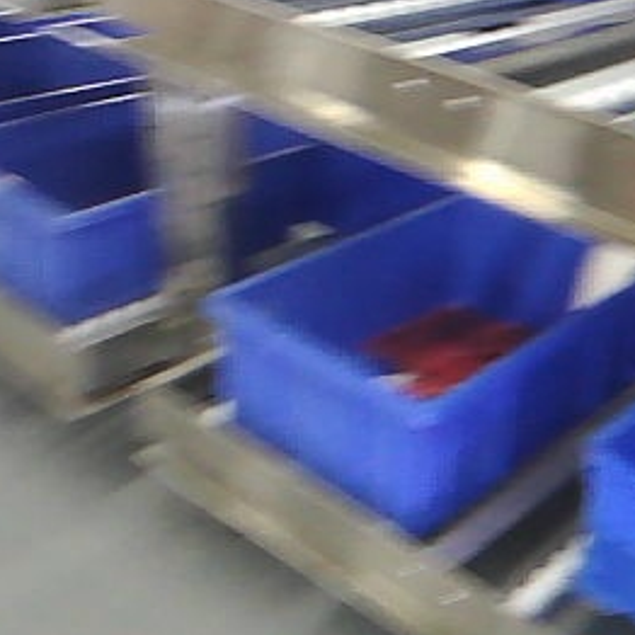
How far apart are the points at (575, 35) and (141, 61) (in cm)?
140.1
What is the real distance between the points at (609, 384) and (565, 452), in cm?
9.9
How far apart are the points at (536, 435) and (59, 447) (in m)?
0.964
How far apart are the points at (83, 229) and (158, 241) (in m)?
0.110
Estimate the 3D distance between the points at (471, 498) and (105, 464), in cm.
84.1
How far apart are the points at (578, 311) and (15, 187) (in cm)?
85.4
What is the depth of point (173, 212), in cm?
169.4
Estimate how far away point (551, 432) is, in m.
1.381
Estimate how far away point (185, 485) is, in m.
1.885
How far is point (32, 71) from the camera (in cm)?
231.4
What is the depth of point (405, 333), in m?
1.608
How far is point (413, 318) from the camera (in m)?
1.624
